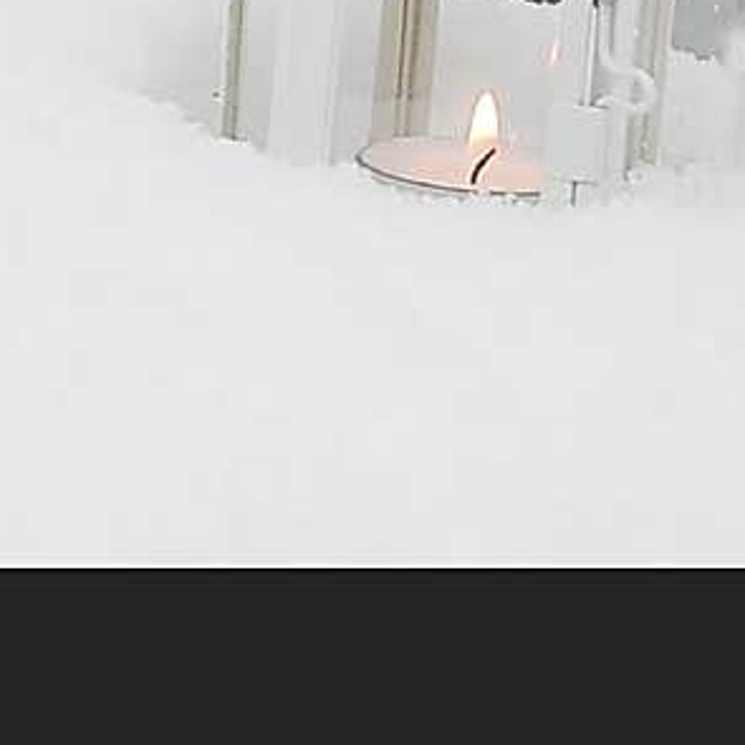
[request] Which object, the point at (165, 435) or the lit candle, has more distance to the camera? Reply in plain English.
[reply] The lit candle is deeper.
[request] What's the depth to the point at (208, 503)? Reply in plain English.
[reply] Depth: 668 mm.
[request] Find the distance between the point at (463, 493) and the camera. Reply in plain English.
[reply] I'd say 677 mm.
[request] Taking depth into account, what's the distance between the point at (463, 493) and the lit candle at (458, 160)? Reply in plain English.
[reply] roughly 169 mm
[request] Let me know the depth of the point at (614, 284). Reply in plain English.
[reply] Around 741 mm.
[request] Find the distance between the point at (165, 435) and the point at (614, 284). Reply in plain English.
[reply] Looks like 113 mm.
